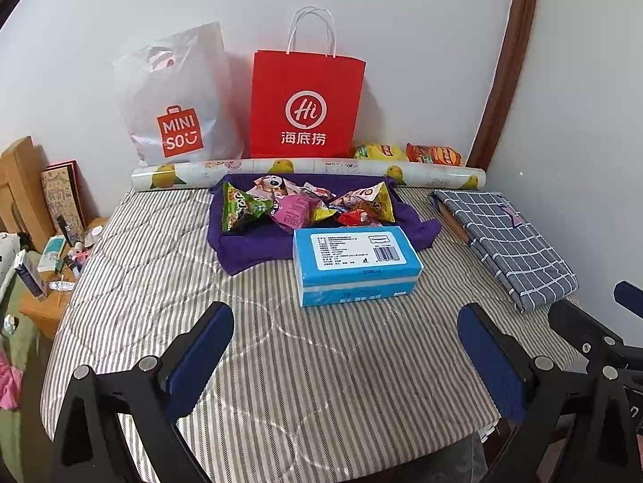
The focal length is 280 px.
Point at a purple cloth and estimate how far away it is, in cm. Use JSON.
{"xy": [261, 241], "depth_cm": 36.6}
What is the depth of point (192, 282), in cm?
32.8
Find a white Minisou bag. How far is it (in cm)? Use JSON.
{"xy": [172, 86], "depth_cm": 38.3}
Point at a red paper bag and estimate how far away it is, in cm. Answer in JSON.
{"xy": [304, 96], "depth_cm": 50.6}
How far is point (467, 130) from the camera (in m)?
0.780
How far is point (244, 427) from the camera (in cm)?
19.8
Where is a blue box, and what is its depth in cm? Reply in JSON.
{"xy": [344, 264], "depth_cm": 32.1}
